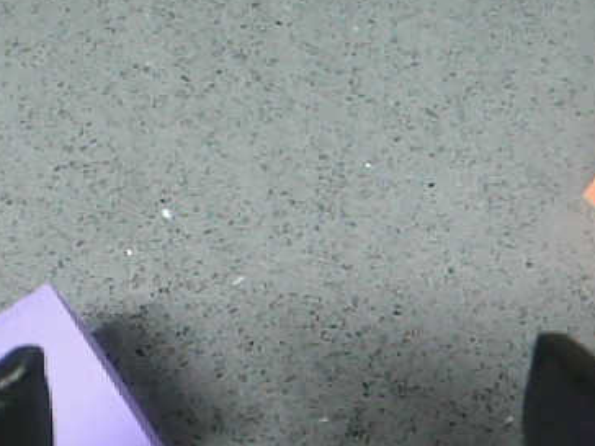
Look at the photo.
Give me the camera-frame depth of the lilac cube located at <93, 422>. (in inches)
Approx. 9.1 inches.

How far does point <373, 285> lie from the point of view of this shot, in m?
Approx. 0.310 metres.

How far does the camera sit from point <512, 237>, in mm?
Approx. 319 millimetres.

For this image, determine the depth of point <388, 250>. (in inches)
Approx. 12.4 inches.

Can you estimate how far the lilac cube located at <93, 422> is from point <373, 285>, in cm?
Approx. 12.2 centimetres.

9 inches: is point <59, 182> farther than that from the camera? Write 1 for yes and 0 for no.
1

